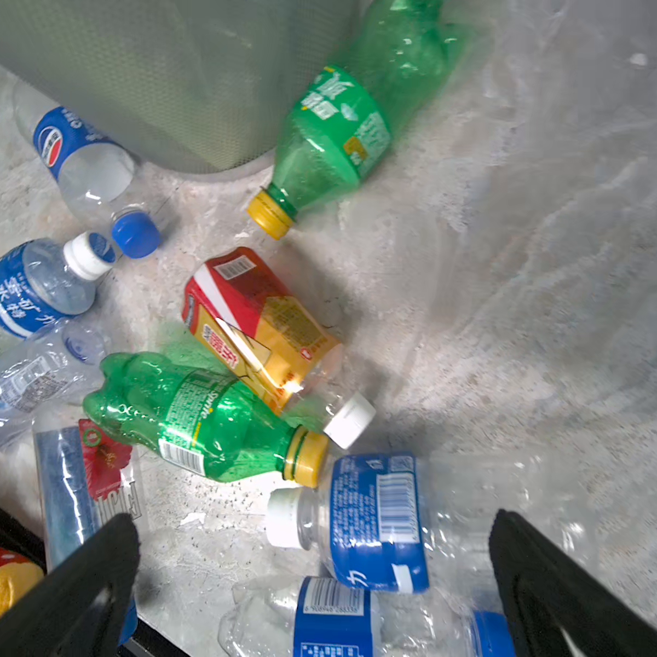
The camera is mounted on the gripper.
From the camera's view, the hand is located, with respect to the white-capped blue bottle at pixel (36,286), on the right.
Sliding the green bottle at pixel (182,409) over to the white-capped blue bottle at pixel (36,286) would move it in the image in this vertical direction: up.
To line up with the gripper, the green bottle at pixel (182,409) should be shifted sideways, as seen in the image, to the right.
